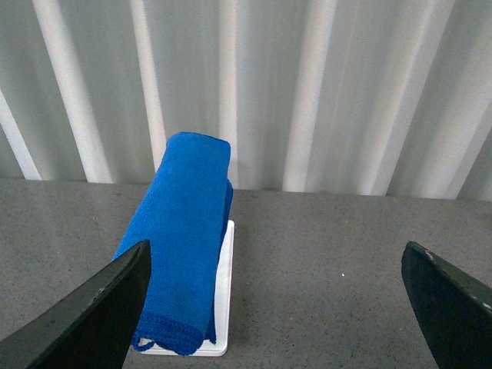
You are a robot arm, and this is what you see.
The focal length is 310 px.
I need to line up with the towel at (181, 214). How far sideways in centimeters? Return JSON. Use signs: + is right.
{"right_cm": -7.8}
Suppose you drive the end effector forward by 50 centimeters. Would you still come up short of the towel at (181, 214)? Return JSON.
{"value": false}
